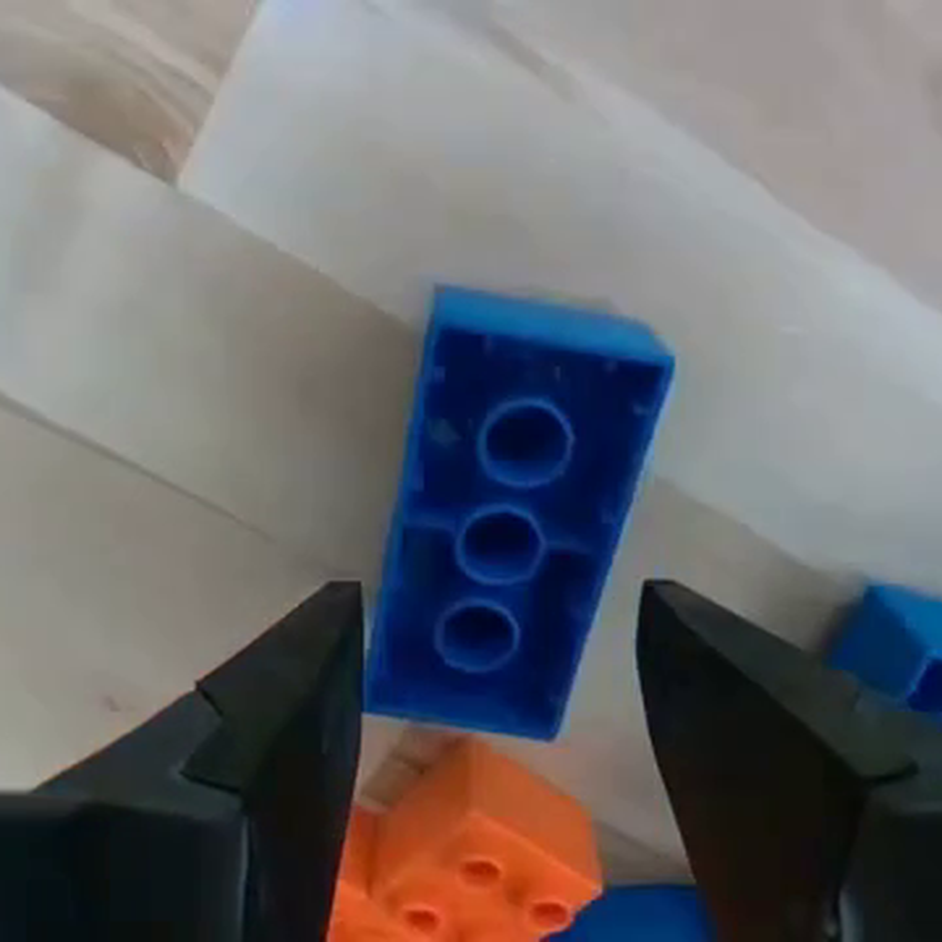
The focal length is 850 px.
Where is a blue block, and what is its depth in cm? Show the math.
Position in the image: (545, 375)
Edge pixels: (399, 494), (617, 538)
Span in pixels = √((617 - 399)² + (538 - 494)²) = 222 px
Physical span ≈ 3.1 cm
Depth = focal length × physical span / span in pixels = 850 × 3.1 / 222 = 11.9 cm
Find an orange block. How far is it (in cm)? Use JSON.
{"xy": [488, 864], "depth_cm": 15.4}
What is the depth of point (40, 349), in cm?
13.4
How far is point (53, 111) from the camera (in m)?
0.12
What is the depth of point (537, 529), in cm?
11.8
